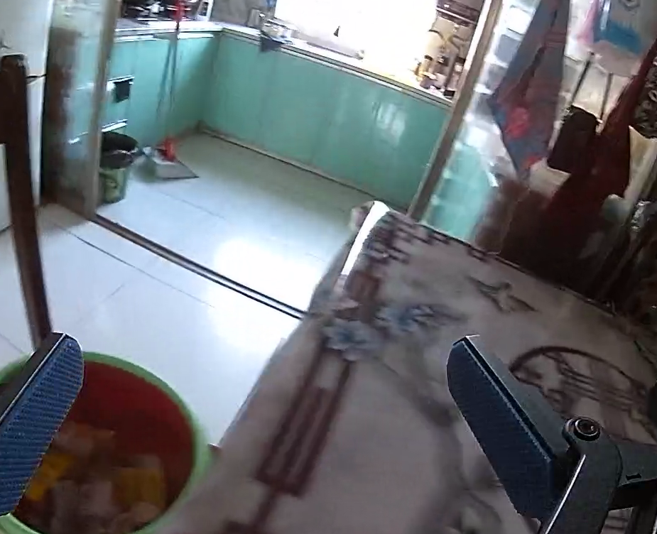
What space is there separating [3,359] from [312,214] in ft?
5.551

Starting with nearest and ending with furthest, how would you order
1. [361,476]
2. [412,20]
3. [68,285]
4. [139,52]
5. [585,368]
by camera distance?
[361,476], [585,368], [68,285], [139,52], [412,20]

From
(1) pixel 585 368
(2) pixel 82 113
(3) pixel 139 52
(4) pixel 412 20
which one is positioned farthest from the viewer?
(4) pixel 412 20

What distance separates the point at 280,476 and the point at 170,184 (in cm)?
204.0

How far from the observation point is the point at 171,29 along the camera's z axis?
187.7 centimetres

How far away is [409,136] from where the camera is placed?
8.452ft

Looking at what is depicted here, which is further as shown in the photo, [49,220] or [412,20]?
[412,20]

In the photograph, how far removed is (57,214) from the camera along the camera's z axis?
160.3 cm

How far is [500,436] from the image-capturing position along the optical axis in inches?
3.62

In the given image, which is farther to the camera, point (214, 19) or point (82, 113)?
point (214, 19)

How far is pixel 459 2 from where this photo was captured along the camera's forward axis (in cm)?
235.9

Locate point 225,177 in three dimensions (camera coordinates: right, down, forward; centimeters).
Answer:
(-57.5, -49.7, 236.1)

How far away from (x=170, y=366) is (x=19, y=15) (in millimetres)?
1269

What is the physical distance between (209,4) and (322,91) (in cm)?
100.9

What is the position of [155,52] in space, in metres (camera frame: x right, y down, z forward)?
(-0.860, -1.080, 1.893)

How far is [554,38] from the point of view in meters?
0.942

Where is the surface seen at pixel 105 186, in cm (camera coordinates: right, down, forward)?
(-99.0, -34.4, 173.9)

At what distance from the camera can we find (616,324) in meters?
0.750

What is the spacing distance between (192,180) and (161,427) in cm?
194.9

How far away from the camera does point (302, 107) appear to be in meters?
2.612

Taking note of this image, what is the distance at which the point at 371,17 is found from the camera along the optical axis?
2.674 metres

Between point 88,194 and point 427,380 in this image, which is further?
point 88,194

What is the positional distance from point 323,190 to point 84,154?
146.5 cm
